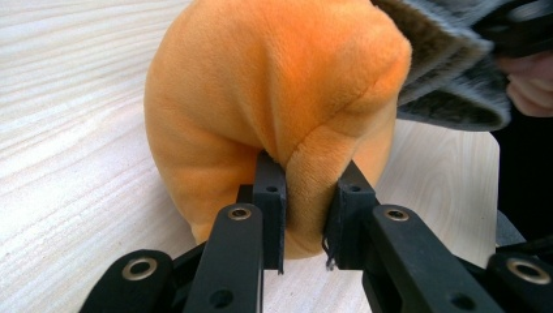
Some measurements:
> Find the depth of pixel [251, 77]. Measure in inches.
3.2 inches
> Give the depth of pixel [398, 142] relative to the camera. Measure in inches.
10.9 inches
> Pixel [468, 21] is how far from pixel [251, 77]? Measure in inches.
4.1 inches
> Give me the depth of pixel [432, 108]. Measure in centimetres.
16.7 centimetres
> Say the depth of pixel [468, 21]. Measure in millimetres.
122 millimetres
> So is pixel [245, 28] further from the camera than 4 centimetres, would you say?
Yes
